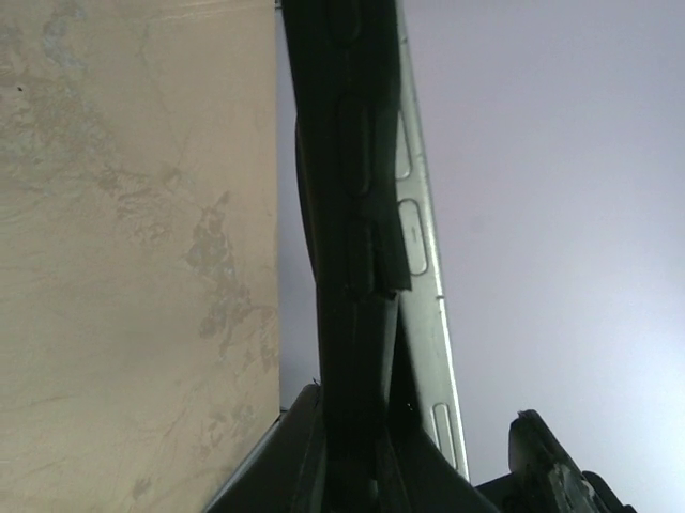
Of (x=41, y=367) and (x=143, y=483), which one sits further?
(x=143, y=483)

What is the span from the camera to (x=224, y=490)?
1.678ft

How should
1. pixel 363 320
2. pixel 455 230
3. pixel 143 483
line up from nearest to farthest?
pixel 363 320, pixel 143 483, pixel 455 230

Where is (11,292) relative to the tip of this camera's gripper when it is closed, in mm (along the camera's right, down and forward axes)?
(-202, -13, 154)

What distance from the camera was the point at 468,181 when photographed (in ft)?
2.16

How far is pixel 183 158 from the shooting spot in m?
0.41

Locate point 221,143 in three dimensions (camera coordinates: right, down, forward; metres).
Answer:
(-0.143, -0.133, 0.484)

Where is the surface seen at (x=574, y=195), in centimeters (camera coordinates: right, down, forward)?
(34.8, -9.5, 62.8)

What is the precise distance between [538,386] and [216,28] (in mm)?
687

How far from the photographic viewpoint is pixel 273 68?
625mm

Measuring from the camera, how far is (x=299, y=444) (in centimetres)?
6.5

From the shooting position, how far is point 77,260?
0.29 meters

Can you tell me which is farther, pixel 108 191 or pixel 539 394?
pixel 539 394

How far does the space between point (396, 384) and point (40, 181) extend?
0.29 metres

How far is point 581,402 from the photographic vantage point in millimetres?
661

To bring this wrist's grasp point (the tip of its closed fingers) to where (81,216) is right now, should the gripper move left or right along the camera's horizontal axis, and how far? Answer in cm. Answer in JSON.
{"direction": "left", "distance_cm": 18.9}

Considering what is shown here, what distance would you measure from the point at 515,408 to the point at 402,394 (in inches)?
27.84

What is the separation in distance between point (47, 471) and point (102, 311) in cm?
11.1

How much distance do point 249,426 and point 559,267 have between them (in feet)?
1.70

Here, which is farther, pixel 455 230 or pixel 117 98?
pixel 455 230

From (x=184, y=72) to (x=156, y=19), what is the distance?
5.2 cm

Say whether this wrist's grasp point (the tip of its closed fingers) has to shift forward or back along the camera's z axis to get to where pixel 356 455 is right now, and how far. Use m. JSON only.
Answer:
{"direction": "back", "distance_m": 0.022}

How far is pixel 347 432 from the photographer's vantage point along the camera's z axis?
0.234 feet

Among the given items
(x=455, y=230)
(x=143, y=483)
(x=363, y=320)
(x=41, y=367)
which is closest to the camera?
(x=363, y=320)

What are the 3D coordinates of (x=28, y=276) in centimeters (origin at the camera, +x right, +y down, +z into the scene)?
(-19.8, 1.2, 25.9)

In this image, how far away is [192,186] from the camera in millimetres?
431

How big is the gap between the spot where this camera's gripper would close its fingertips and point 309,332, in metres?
0.68
